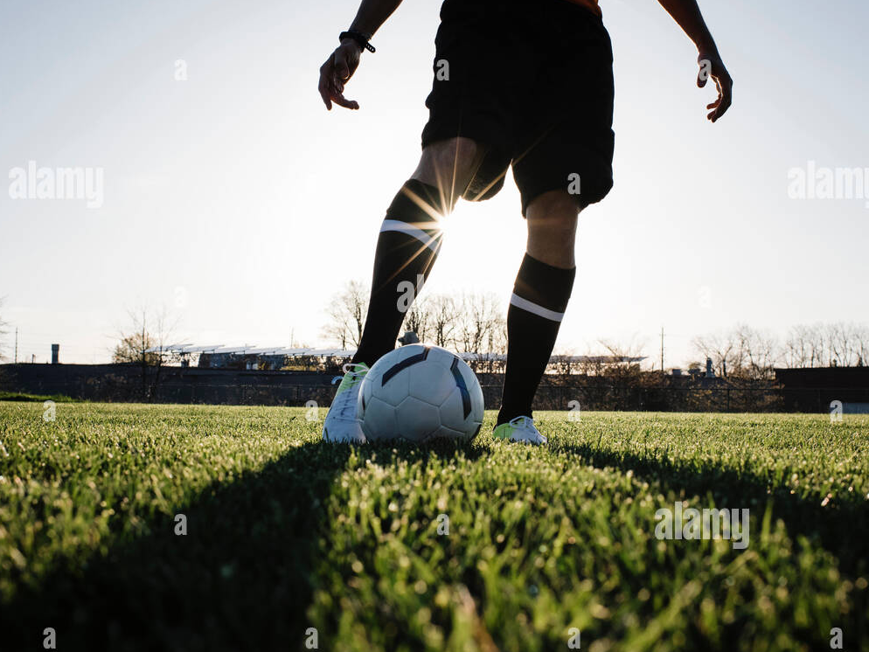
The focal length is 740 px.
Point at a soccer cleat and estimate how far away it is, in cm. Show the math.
Location: (345, 408)
Endpoints: (338, 442), (358, 363)
Size in the image = √((358 - 338)² + (442 - 363)²) = 81 px
Physical size ≈ 15.5 cm
Depth = focal length · physical size / size in the image = 740 · 15.5 / 81 = 141.6 cm
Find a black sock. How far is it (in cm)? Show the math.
Location: (401, 264)
Endpoints: (369, 364), (426, 184)
Size in the image = √((426 - 369)² + (364 - 184)²) = 189 px
Physical size ≈ 34.9 cm
Depth = focal length · physical size / size in the image = 740 · 34.9 / 189 = 136.6 cm
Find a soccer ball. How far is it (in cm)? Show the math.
Location: (420, 397)
Endpoints: (358, 397), (483, 396)
Size in the image = √((483 - 358)² + (397 - 396)²) = 125 px
Physical size ≈ 23.0 cm
Depth = focal length · physical size / size in the image = 740 · 23.0 / 125 = 136.2 cm
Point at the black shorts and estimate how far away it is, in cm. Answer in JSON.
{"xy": [524, 91], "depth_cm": 141.2}
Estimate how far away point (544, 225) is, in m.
1.519
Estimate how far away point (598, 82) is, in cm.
150.3
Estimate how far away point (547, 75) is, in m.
1.465
